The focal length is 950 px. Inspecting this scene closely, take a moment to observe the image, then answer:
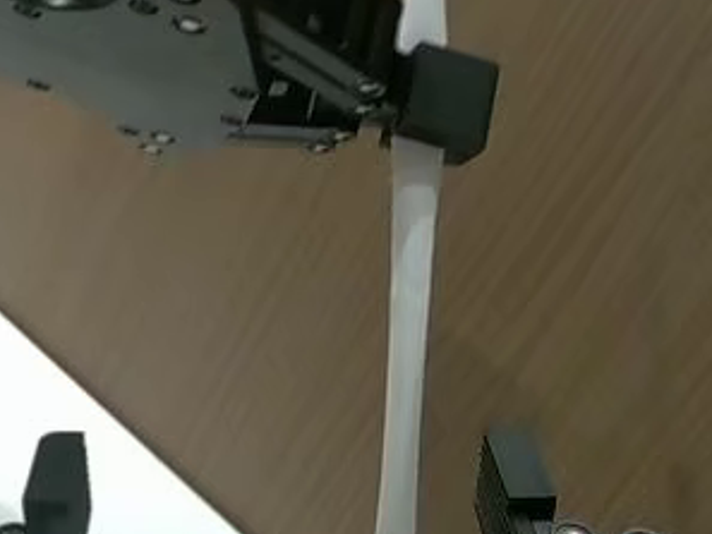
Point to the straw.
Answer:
(408, 336)

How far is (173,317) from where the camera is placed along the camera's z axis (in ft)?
1.614

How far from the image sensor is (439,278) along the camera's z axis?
429mm

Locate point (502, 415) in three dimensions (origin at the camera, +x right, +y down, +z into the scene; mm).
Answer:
(62, 64, 422)

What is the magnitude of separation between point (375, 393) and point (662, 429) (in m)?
0.124

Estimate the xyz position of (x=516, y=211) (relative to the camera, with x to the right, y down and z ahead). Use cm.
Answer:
(6.7, -2.4, 41.3)

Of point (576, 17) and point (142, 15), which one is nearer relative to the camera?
point (142, 15)

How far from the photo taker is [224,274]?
0.477 meters

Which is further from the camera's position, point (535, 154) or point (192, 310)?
point (192, 310)

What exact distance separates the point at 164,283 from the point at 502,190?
0.185 m

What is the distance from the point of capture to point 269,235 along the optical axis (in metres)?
0.464

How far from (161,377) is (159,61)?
340 mm

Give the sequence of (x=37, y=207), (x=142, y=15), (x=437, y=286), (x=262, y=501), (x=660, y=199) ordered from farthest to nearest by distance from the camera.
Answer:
(x=37, y=207) > (x=262, y=501) > (x=437, y=286) > (x=660, y=199) > (x=142, y=15)

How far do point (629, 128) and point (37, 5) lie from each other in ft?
0.922

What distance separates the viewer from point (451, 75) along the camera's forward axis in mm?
202

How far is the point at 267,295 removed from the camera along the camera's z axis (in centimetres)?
46.7

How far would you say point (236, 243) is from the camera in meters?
0.473

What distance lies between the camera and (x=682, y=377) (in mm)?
390
